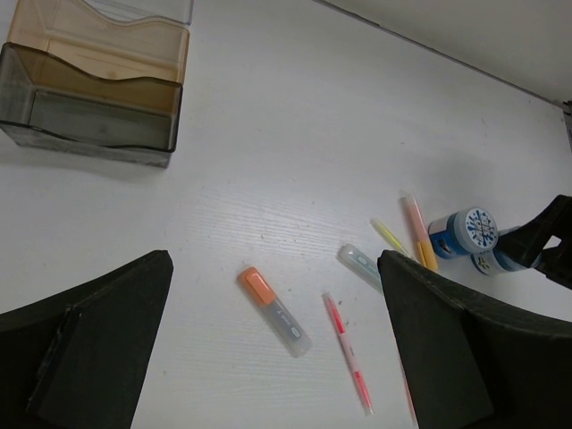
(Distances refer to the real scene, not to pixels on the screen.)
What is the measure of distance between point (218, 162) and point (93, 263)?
0.18 meters

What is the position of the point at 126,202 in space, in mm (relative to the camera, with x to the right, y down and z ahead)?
(-177, -19, 381)

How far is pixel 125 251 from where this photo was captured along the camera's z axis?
36.7 cm

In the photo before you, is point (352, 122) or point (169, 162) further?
point (352, 122)

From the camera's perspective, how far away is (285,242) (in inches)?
17.28

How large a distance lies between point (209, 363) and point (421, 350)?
0.31 m

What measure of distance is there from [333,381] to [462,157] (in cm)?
43.8

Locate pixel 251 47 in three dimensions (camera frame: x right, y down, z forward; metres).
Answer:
(-0.053, -0.248, 0.501)

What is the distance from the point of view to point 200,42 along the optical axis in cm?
47.2

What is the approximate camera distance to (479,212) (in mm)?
488

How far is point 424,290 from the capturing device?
103 mm

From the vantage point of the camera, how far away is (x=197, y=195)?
0.41 metres

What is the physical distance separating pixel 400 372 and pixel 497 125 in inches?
20.26

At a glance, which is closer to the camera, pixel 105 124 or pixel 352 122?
pixel 105 124

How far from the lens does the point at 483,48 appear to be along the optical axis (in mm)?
678

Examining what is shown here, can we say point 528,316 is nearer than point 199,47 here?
Yes

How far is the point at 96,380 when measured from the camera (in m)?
0.09

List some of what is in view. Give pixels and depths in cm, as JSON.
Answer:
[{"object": "orange highlighter", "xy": [273, 310], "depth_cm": 39.7}, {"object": "pink-red pen", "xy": [347, 353], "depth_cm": 42.5}]
